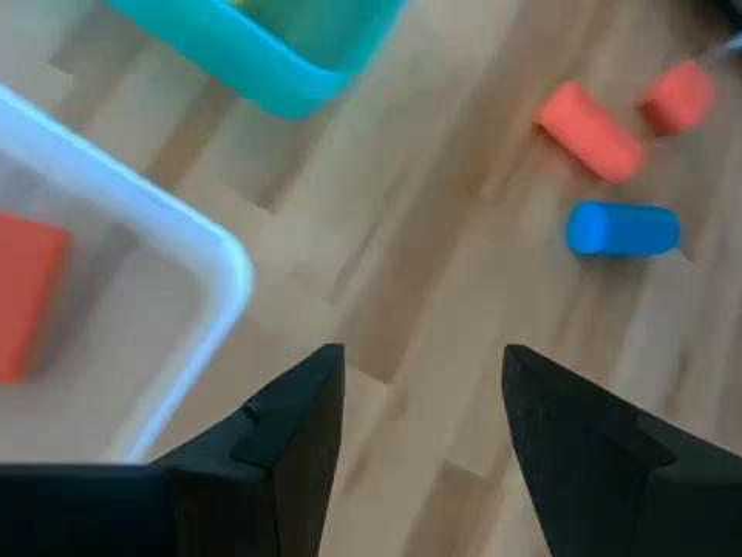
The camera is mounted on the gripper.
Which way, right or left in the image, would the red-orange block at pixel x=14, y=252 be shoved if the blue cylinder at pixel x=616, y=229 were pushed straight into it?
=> left
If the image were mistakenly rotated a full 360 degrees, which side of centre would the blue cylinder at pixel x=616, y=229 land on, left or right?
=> right
